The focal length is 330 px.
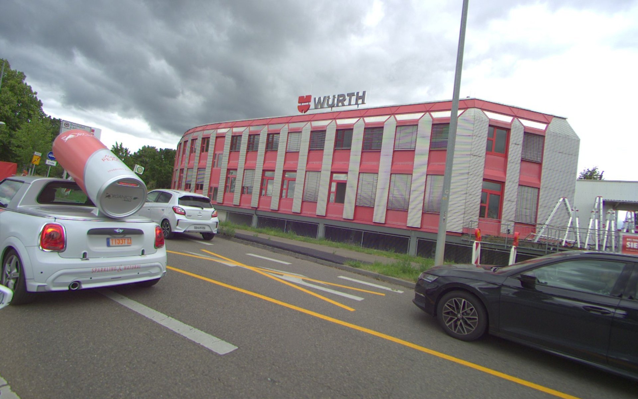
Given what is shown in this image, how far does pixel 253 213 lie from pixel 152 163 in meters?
46.6

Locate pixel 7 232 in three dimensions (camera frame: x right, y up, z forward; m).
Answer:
(-3.64, -0.27, 3.81)

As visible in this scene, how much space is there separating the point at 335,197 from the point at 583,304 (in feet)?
59.9

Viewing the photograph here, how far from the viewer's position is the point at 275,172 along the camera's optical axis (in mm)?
24792

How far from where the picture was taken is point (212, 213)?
10314mm

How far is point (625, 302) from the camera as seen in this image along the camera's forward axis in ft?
11.5

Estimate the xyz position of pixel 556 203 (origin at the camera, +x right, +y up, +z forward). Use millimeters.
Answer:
(12848, 266, 17850)

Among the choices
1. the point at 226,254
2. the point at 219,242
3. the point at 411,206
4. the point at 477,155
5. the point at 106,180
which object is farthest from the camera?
the point at 411,206

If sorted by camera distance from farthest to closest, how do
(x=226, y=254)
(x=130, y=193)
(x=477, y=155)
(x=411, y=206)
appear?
(x=411, y=206) → (x=477, y=155) → (x=226, y=254) → (x=130, y=193)

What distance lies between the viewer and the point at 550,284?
12.6 ft

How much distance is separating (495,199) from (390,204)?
7.60 m

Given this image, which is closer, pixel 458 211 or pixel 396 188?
pixel 458 211

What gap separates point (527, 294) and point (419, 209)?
47.7 ft

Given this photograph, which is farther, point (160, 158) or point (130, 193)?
point (160, 158)

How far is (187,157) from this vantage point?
32.5 m

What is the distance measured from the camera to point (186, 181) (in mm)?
32015

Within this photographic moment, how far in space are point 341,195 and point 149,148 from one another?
223 ft

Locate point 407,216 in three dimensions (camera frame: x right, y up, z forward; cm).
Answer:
(499, -44, 1875)

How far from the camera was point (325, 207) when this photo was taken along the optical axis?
2188 centimetres

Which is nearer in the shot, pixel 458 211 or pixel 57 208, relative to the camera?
pixel 57 208

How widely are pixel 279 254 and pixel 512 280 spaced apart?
22.7 ft

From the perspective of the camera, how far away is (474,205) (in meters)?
17.0

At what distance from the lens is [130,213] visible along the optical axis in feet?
13.9
